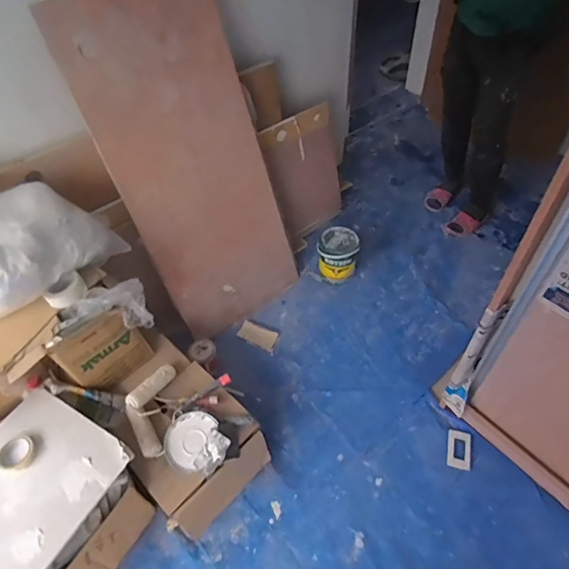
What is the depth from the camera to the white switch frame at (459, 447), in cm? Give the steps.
Edges: (460, 430), (458, 469)
Physical size across the view: about 13.2 cm
Apparent size = sqrt((460 - 458)^2 + (469 - 430)^2) = 39 px
Focal length: about 430 px
Depth = focal length * physical size / apparent size = 430 * 13.2 / 39 = 145.5 cm
